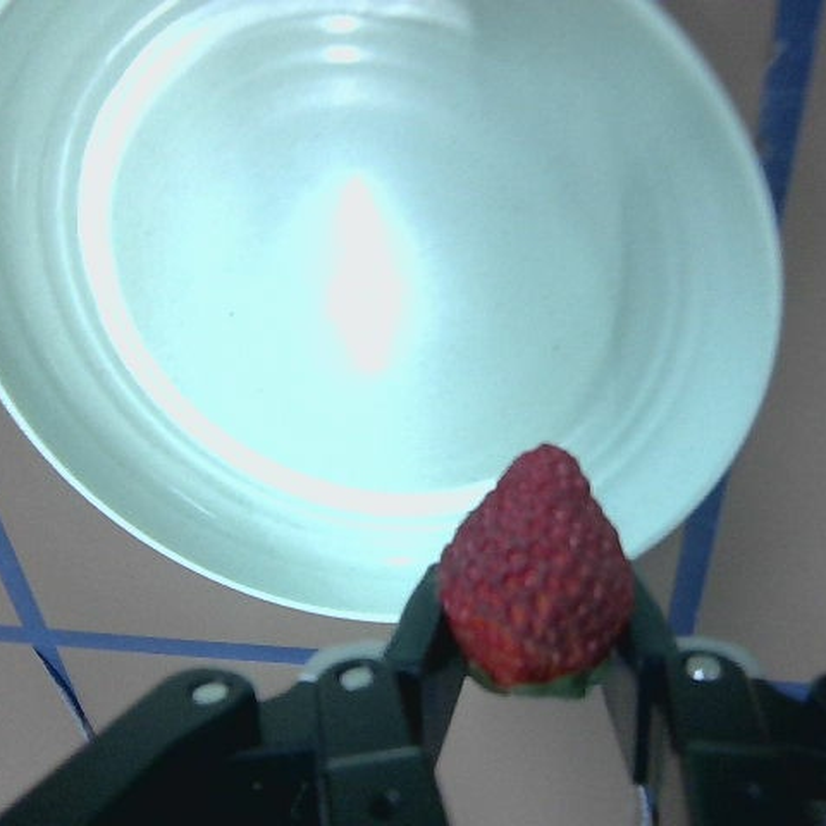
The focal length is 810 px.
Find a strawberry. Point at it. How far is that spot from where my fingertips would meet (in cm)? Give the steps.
Where the fingertips would meet: pixel (527, 605), depth ≈ 15.9 cm
Strawberry: pixel (534, 572), depth ≈ 13.3 cm
Ahead = object depth - fingertip depth = 13.3 - 15.9 = -2.6 cm
Right of the fingertips ≈ -0.1 cm
Down from the fingertips ≈ -1.2 cm
Distance = sqrt(ahead^2 + right^2 + down^2) = sqrt((-2.6)^2 + (-0.1)^2 + (-1.2)^2) = 2.9 cm
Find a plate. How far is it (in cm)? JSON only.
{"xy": [293, 262], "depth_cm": 21.1}
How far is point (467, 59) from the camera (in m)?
0.177
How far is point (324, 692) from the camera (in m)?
0.107
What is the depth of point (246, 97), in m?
0.188
